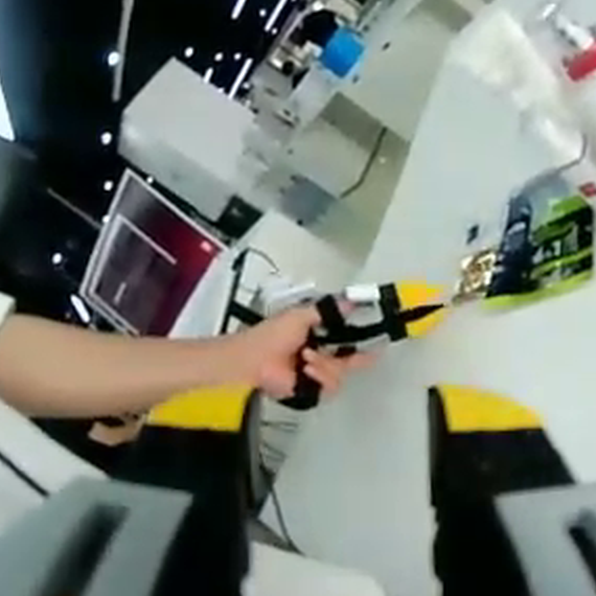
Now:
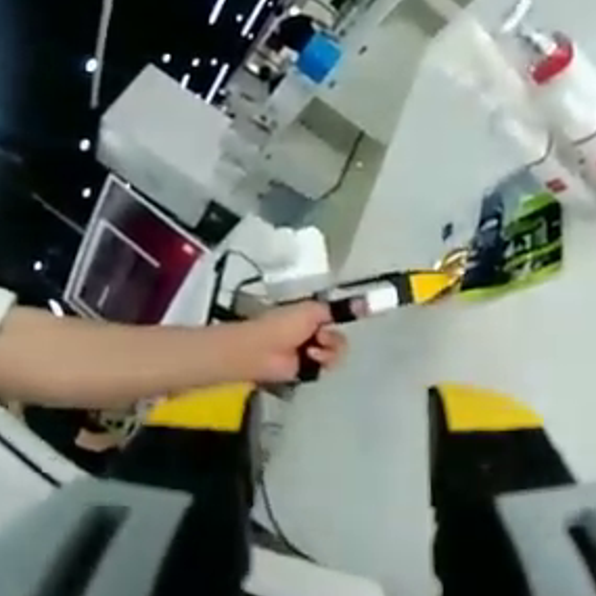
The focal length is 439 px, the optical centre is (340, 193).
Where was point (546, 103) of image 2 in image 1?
[581, 102]
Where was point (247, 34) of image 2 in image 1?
[271, 29]
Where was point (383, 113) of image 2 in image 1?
[407, 110]
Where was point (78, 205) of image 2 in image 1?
[96, 200]
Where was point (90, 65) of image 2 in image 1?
[112, 59]
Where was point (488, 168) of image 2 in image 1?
[517, 169]
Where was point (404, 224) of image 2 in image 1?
[428, 225]
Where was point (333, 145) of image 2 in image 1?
[356, 140]
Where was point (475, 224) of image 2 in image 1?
[502, 227]
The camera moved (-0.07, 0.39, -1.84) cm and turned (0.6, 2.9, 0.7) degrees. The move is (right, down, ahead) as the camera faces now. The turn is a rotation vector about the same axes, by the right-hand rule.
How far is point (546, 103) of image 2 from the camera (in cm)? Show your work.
Match in image 1: (581, 102)
Lens distortion: too large to triangulate
Depth by eye ≈ 28.0 cm
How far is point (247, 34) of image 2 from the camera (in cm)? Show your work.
Match in image 1: (271, 29)
Lens distortion: too large to triangulate
Depth by eye ≈ 538.6 cm
